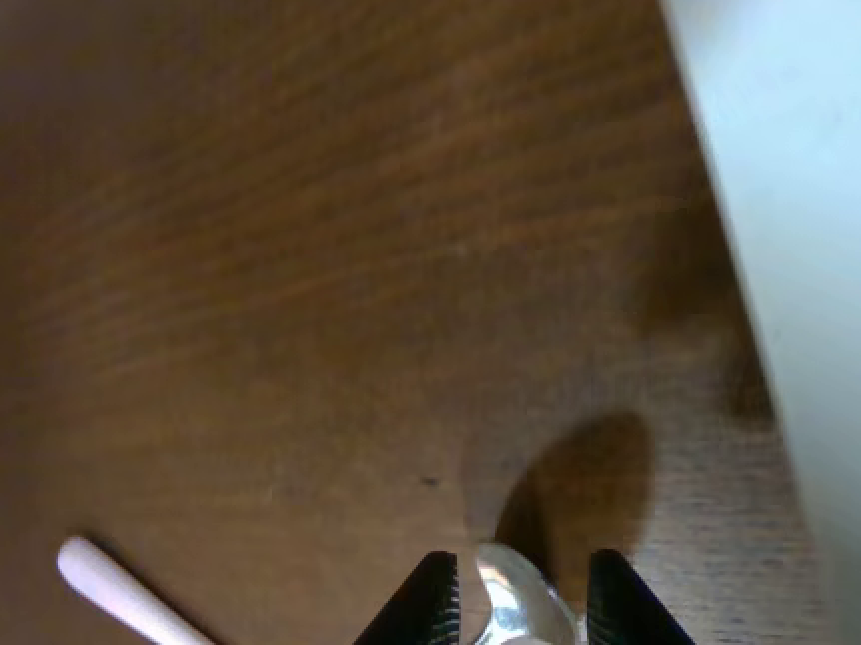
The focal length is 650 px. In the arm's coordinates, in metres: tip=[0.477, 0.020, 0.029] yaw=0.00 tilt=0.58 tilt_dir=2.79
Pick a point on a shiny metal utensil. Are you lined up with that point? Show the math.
Shiny metal utensil: at (534, 614)
Going straight down, the gripper lands at: (613, 498)
Gap right in the picture ≈ -0.015 m
Gap up in the picture ≈ -0.029 m
Picture right, in the arm's axes = (cos(yaw), sin(yaw)) = (cos(0.00), sin(0.00)) = (1.000, 0.000)
Picture up, in the arm's axes = (-sin(yaw), cos(yaw)) = (0.000, 1.000)
Move = gap right × picture right + gap up × picture up = -0.015 × (1.000, 0.000) + (-0.029) × (0.000, 1.000) = (-0.015, -0.029) m
New position = tip + move = (0.477, 0.020) + (-0.015, -0.029) = (0.462, -0.009) m
Distance to move = √((-0.015)² + (-0.029)²) = 0.033 m
Lined up (within 0.02 m)? 0.033 ≥ 0.02, so no
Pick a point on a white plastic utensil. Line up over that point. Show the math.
White plastic utensil: at (94, 574)
Going straight down, the gripper lands at: (613, 498)
Gap right in the picture ≈ -0.199 m
Gap up in the picture ≈ -0.084 m
Picture right, in the arm's axes = (cos(yaw), sin(yaw)) = (cos(0.00), sin(0.00)) = (1.000, 0.000)
Picture up, in the arm's axes = (-sin(yaw), cos(yaw)) = (0.000, 1.000)
Move = gap right × picture right + gap up × picture up = -0.199 × (1.000, 0.000) + (-0.084) × (0.000, 1.000) = (-0.199, -0.084) m
New position = tip + move = (0.477, 0.020) + (-0.199, -0.084) = (0.278, -0.064) m
Distance to move = √((-0.199)² + (-0.084)²) = 0.216 m
Lined up already (within 0.02 m)? 0.216 ≥ 0.02, so no
